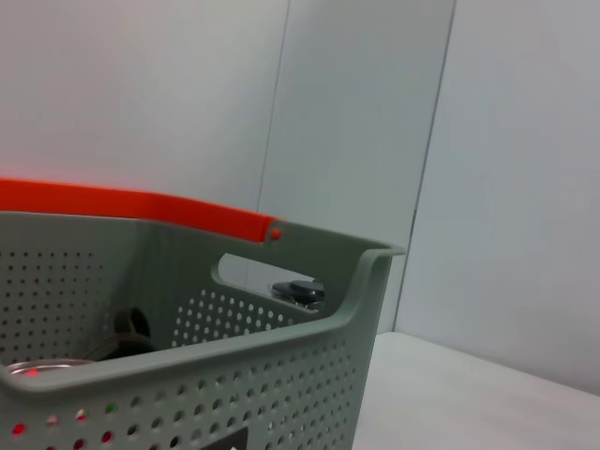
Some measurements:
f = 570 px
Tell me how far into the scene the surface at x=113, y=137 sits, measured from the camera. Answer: 47.2 cm
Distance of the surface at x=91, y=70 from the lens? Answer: 44.5 cm
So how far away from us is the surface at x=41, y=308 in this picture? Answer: 43.7 cm
